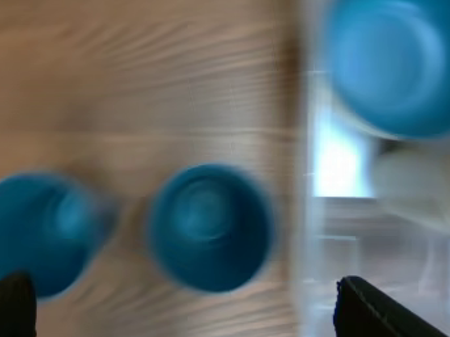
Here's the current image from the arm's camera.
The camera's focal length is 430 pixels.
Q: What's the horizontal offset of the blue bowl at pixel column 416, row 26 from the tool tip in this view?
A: Centering the tool tip on the blue bowl at pixel column 416, row 26 calls for a sideways translation of 23.1 centimetres to the right.
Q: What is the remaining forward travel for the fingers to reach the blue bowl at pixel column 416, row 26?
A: The forward offset of the blue bowl at pixel column 416, row 26 from the gripper's fingertips along the tool axis is 36.8 centimetres.
